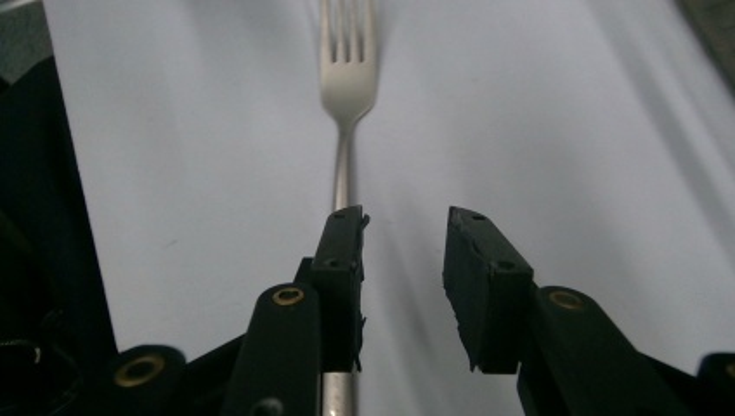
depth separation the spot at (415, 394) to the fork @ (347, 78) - 0.9 inches.
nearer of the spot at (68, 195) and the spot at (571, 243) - The spot at (571, 243).
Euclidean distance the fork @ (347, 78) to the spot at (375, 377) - 4.7 inches.
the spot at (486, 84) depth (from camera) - 6.2 inches.
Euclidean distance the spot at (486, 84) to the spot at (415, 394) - 5.0 inches.
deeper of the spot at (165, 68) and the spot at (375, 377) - The spot at (165, 68).
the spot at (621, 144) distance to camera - 5.9 inches.
